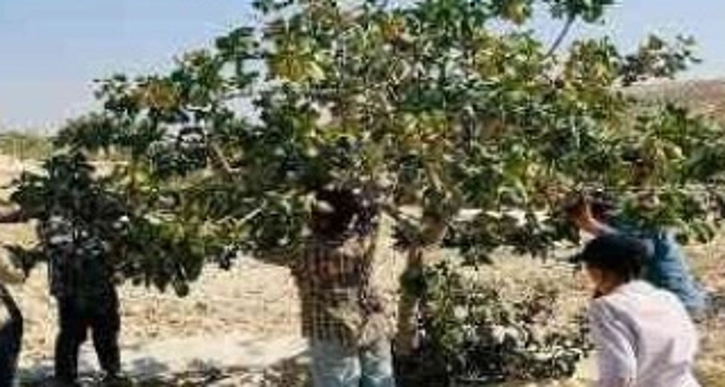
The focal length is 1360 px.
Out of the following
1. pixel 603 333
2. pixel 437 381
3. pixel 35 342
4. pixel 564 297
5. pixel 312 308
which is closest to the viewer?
pixel 603 333

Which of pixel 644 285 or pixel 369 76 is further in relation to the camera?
pixel 369 76

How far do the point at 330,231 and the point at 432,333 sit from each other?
5.52 ft

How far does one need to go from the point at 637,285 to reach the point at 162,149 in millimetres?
3087

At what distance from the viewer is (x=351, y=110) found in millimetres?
6971

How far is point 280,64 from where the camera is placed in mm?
6269

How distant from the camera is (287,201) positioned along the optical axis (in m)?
6.71

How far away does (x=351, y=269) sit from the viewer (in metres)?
6.40

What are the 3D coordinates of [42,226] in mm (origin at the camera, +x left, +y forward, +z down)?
(1833, 7824, 188)

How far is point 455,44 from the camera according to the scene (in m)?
7.04

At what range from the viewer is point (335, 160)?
653 centimetres

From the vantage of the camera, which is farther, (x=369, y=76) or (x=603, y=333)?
(x=369, y=76)

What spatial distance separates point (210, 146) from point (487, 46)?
1551mm

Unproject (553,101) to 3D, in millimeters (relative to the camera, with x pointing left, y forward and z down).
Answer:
(-974, 6900, -470)

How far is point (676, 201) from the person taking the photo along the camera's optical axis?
6.79m

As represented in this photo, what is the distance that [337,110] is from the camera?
7.03 m

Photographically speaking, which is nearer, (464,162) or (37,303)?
(464,162)

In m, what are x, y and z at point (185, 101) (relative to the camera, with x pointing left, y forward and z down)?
(0.89, 6.87, -0.46)

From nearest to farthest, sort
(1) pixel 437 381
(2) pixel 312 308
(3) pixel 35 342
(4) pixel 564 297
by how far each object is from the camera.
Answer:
1. (2) pixel 312 308
2. (1) pixel 437 381
3. (3) pixel 35 342
4. (4) pixel 564 297

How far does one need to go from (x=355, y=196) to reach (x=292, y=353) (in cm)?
326

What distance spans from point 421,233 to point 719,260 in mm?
10714

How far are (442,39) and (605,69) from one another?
0.87 m

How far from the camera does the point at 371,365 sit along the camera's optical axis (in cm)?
655
